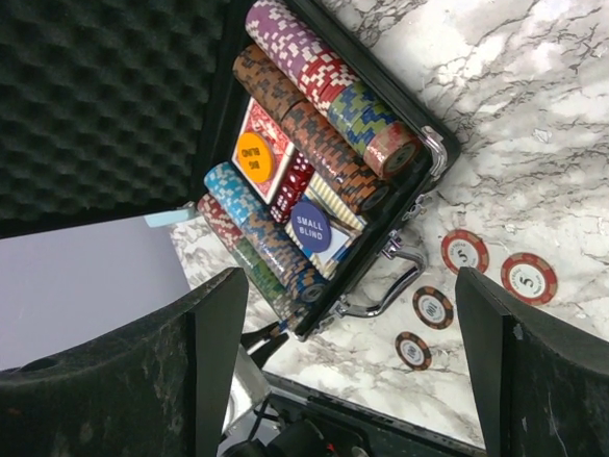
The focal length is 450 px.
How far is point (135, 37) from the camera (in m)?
0.346
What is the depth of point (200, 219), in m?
0.622
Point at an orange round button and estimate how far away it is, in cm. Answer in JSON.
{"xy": [254, 150], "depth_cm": 41.9}
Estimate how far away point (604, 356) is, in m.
0.075
